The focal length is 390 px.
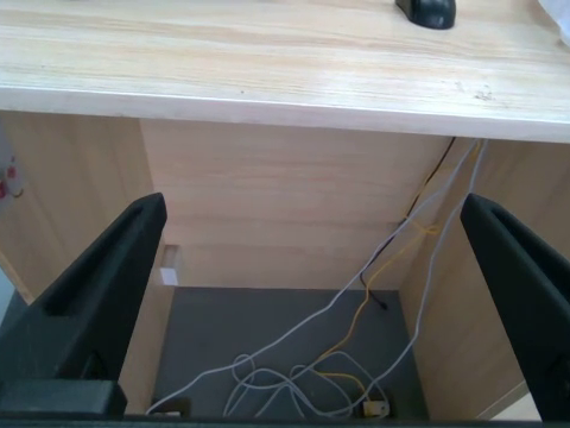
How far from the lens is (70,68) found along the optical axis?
33.3cm

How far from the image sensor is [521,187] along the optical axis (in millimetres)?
733

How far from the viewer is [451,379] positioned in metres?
0.96

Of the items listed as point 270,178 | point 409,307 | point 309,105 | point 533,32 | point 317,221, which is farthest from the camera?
point 409,307

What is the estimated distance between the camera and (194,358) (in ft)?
3.60

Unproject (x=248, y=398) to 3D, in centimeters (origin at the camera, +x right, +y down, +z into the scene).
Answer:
(-10.1, 49.8, 104.5)

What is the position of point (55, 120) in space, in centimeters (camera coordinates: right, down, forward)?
(-29.2, -11.8, 49.7)

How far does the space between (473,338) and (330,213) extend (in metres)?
0.44

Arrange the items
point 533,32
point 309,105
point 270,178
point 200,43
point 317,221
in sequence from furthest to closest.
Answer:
point 317,221
point 270,178
point 533,32
point 200,43
point 309,105

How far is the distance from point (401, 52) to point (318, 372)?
943mm

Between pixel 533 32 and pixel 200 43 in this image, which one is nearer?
pixel 200 43

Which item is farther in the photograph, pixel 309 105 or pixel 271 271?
pixel 271 271

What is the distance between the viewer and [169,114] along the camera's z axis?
32.5cm

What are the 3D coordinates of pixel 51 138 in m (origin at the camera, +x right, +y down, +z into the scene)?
(-0.293, -0.094, 0.490)

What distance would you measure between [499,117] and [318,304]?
0.98 m

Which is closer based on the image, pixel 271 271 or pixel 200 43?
pixel 200 43

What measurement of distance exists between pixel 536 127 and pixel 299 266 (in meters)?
0.93

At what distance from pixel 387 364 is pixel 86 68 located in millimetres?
1081

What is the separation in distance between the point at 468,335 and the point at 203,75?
0.84m

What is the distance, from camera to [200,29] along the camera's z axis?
0.39 metres

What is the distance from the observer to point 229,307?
1197mm

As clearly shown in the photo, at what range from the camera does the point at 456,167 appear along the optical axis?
921 mm

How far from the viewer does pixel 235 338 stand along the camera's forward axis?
44.85 inches
